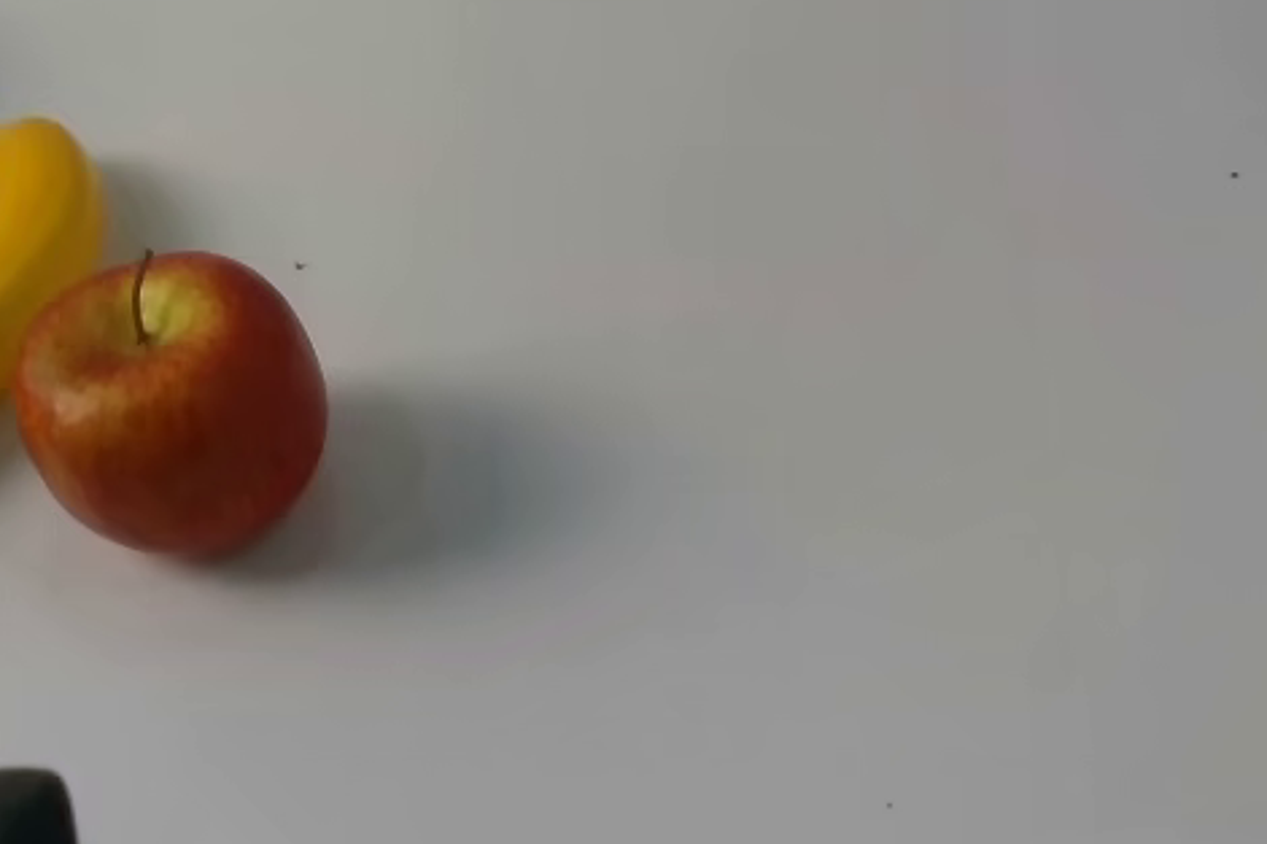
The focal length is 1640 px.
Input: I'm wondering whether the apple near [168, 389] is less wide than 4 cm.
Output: No.
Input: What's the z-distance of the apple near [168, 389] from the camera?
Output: 41.7 cm.
